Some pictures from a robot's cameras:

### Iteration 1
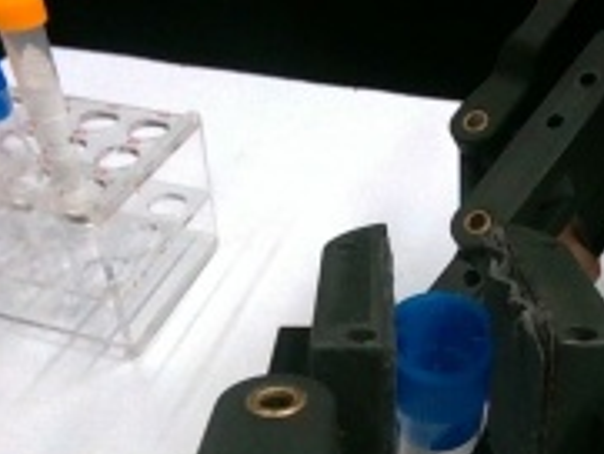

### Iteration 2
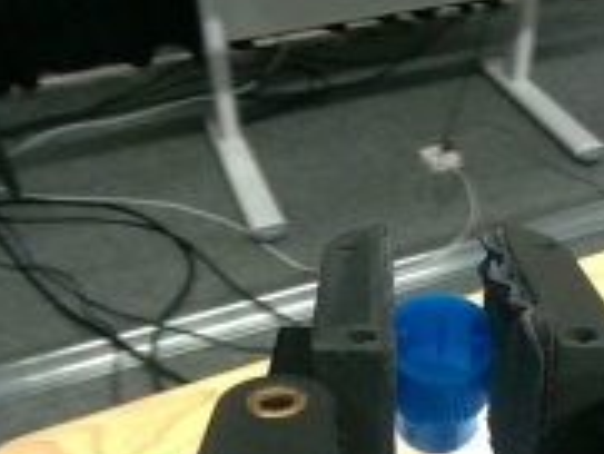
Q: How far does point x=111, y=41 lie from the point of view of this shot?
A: Depth: 199.7 cm.
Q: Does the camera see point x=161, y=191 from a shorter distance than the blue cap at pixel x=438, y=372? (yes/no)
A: no
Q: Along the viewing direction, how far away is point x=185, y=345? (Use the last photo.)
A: 123.3 cm or so.
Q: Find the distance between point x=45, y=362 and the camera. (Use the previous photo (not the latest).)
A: 30.3 cm, roughly.
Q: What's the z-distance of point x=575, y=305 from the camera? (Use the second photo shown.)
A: Approximately 7.9 cm.
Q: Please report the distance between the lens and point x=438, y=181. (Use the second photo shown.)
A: It's 154.7 cm away.
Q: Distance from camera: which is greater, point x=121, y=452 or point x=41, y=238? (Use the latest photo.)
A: Point x=41, y=238.
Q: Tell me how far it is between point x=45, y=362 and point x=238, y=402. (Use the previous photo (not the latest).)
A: It's about 25.4 cm.
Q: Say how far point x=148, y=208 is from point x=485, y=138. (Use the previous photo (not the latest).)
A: It comes to 22.7 cm.
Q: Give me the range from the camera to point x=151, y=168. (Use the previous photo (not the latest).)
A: Around 28.9 cm.
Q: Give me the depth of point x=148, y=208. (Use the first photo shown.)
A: I'd say 33.8 cm.
